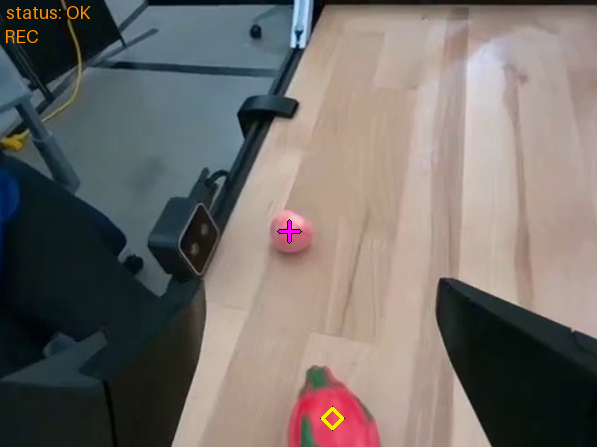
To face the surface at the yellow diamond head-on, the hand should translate 15 mm right and 104 mm down.
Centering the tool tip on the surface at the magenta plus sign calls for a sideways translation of 4 mm left.
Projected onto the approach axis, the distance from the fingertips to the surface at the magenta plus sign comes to 185 mm.
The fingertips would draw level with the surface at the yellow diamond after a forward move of 58 mm.
